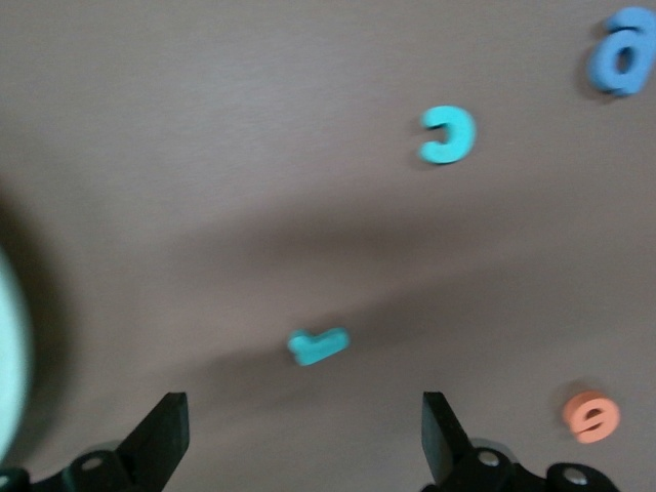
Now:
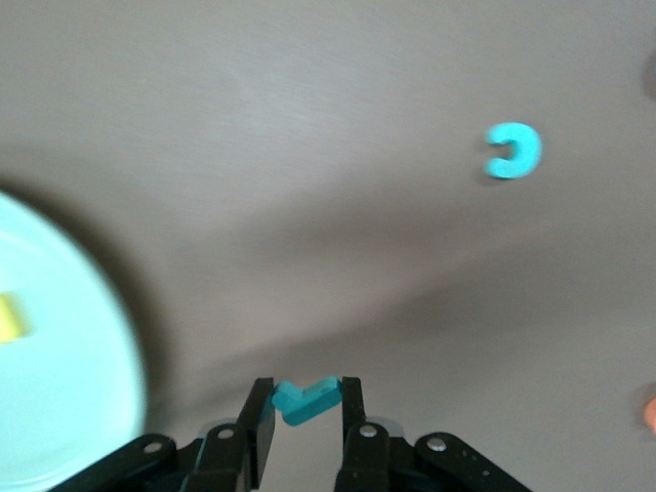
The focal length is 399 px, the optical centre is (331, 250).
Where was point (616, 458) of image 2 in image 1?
[534, 456]
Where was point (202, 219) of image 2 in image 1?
[115, 183]
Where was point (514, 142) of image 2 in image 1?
[448, 126]
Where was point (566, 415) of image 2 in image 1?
[489, 412]
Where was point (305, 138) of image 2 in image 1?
[233, 104]
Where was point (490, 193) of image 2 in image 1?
[423, 178]
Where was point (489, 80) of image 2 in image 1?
[428, 61]
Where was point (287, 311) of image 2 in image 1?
[205, 289]
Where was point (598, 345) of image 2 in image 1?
[523, 342]
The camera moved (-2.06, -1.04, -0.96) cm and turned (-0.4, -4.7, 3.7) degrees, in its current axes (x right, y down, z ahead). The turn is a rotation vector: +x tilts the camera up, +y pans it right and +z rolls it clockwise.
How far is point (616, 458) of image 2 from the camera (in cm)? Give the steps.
Same point in image 1: (534, 456)
Lens distortion: small
Corrected for the turn = (534, 456) rotated by (0.4, 4.7, -3.7) degrees = (590, 447)
Disparity in x = 590 - 616 = -26 px
Pixels from centre = 590 - 331 = 259 px
Depth = (focal length * move right - pixels from centre * move ahead) / disparity = (399 * (-2.06) - 259 * (-0.96)) / (-26) = (-821.94 - (-248.64)) / (-26) = -573.3 / (-26) = 22.0 cm
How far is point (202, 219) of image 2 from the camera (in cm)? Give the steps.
Same point in image 1: (115, 183)
Lens distortion: small
Corrected for the turn = (115, 183) rotated by (0.4, 4.7, -3.7) degrees = (152, 195)
Disparity in x = 152 - 202 = -50 px
Pixels from centre = 152 - 331 = -179 px
Depth = (focal length * move right - pixels from centre * move ahead) / disparity = (399 * (-2.06) - (-179) * (-0.96)) / (-50) = (-821.94 - 171.84) / (-50) = -993.78 / (-50) = 19.9 cm
